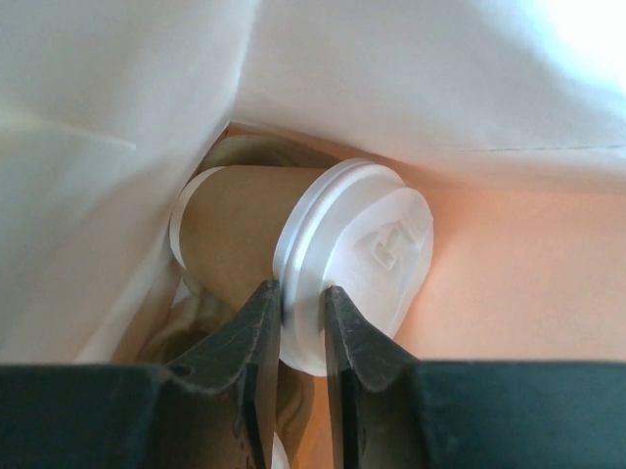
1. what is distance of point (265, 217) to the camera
approx. 0.159 metres
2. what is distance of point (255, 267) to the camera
approx. 0.158 metres
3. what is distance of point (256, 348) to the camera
approx. 0.087 metres
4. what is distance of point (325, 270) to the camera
approx. 0.141 metres
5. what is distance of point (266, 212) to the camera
approx. 0.160 metres
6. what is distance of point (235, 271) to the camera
approx. 0.168 metres
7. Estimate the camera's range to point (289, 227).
approx. 0.142 metres
